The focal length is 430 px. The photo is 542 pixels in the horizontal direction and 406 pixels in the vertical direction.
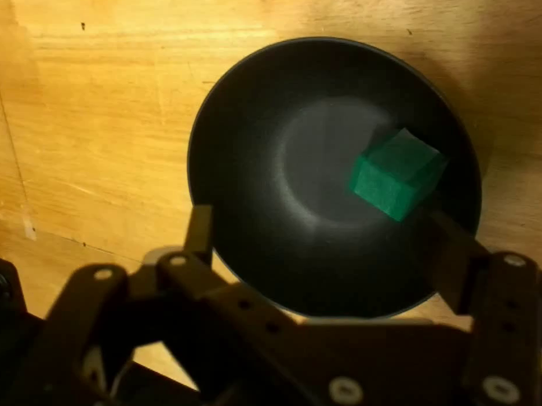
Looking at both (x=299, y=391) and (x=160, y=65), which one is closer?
(x=299, y=391)

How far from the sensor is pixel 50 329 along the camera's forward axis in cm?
8.5

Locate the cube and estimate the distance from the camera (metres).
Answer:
(397, 175), 0.227 metres

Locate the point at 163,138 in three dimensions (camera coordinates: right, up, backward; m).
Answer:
(-0.093, 0.056, -0.364)

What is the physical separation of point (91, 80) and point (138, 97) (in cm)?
5.6

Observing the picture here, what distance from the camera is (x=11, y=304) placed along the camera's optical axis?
1.897ft

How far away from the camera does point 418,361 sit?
86 mm

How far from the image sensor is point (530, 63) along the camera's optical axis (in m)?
0.238

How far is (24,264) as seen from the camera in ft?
1.749

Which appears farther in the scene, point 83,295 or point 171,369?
point 171,369

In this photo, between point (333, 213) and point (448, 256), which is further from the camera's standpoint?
point (333, 213)

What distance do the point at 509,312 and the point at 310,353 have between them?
47 millimetres

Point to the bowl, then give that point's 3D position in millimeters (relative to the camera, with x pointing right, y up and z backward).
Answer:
(243, 146), at (-20, 40, -300)

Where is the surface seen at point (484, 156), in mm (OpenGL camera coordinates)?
(126, 27, -262)

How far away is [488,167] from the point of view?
0.861 ft

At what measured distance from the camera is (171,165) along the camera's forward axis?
0.370 m

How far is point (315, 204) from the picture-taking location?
31.6cm

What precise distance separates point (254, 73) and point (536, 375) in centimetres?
21.6

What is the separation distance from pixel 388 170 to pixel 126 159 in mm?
257
